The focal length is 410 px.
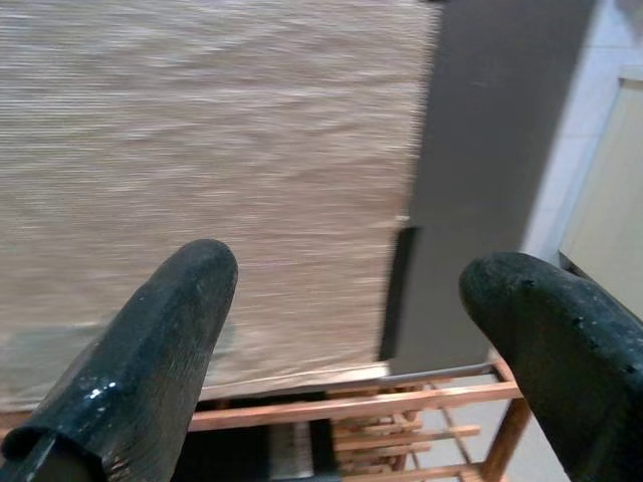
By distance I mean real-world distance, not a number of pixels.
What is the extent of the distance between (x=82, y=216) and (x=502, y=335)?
229 millimetres

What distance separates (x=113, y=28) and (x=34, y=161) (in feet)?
0.273

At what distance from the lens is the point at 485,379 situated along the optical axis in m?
0.359

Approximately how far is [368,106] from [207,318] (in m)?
0.167

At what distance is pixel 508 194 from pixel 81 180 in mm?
256

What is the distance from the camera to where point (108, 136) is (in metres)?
0.210

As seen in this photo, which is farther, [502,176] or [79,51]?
[502,176]

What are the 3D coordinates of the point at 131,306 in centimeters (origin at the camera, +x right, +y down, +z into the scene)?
(-3.2, 1.2, 6.8)

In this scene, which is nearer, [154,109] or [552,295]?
[552,295]

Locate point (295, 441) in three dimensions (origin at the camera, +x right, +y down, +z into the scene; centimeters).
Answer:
(-3.0, 23.5, 46.6)

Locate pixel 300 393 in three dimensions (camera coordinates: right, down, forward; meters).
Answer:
(-0.017, 0.130, 0.338)

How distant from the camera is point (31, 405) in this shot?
0.299 m

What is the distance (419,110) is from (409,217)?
0.219 ft

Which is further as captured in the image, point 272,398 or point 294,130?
point 272,398

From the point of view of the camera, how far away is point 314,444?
465 mm

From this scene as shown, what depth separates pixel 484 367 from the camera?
35.4cm

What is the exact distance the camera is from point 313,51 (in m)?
0.201

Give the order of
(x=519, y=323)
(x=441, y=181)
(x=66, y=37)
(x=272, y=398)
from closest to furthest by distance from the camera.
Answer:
(x=519, y=323) < (x=66, y=37) < (x=441, y=181) < (x=272, y=398)

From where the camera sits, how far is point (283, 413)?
1.076 feet

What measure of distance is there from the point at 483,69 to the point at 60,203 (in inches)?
9.63

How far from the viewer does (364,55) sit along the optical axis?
0.205 metres

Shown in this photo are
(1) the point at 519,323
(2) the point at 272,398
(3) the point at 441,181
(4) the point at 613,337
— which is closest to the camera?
(4) the point at 613,337

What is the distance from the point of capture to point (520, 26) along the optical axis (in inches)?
8.34
